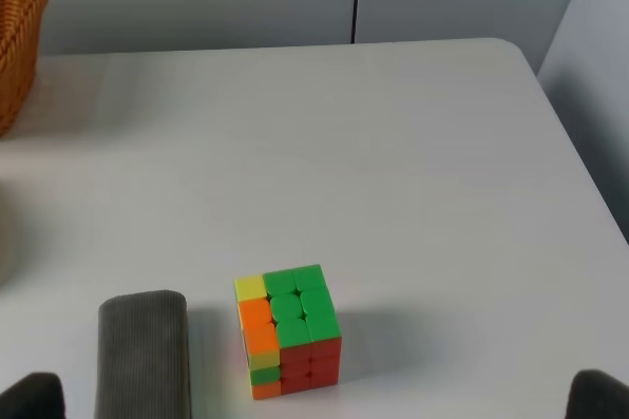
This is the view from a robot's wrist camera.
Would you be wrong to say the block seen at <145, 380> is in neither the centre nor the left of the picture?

Yes.

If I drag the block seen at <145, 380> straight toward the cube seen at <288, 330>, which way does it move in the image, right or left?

Right.

